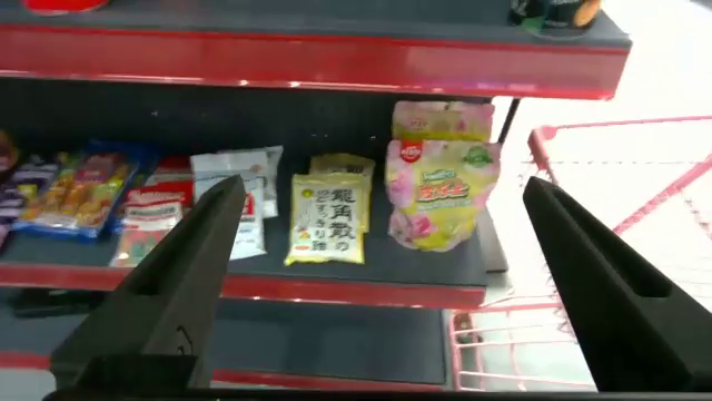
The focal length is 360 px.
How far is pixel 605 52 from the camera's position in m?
0.280

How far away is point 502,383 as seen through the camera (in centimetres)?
95.1

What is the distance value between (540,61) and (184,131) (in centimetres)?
68.8

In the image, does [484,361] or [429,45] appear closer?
[429,45]

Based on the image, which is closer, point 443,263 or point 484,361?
point 443,263

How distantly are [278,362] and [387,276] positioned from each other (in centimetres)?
46.9

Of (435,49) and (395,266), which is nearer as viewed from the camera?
(435,49)

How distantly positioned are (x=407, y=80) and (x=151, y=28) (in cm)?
20.5

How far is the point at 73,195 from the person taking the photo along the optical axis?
67.5 centimetres

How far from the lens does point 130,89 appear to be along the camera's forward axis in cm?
69.6

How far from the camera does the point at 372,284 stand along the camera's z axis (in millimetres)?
607

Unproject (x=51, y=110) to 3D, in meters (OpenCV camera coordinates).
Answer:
(-0.616, -0.185, 0.743)

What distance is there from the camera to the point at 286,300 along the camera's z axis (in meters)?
0.622

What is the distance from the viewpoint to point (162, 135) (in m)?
0.764

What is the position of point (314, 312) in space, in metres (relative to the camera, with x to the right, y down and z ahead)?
(-0.104, 0.298, 0.978)

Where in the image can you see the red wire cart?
(624, 167)

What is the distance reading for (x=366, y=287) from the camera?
0.609 metres

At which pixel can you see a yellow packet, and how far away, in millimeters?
[327,217], 649 millimeters

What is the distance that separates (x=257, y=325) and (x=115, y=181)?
0.494m

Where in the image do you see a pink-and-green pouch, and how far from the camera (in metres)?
(439, 183), 0.552 metres
